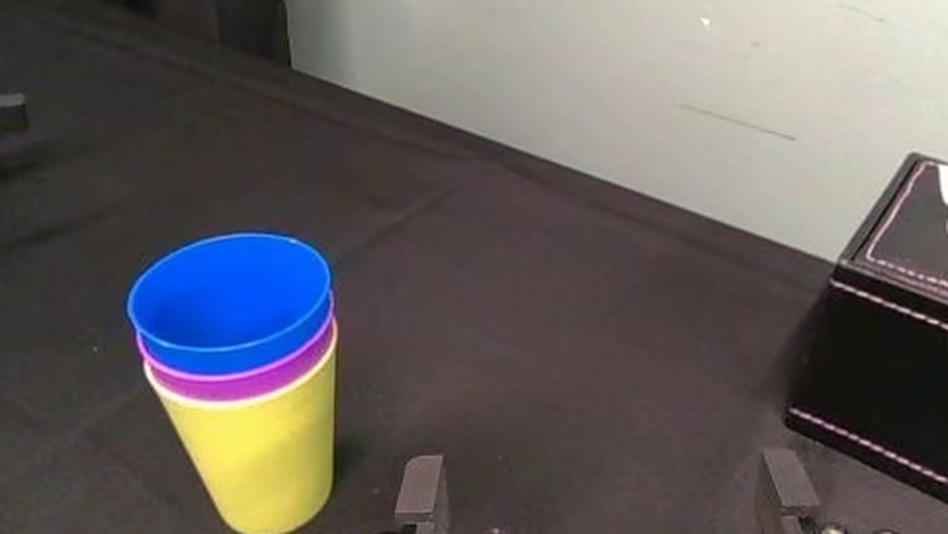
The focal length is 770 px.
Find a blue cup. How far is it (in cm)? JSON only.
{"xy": [229, 304], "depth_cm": 28.8}
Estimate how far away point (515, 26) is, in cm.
86.0
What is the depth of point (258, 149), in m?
0.554
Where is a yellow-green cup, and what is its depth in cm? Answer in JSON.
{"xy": [260, 450], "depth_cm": 26.1}
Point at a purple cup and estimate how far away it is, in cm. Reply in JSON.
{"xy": [217, 388], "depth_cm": 24.1}
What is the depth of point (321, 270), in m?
0.267
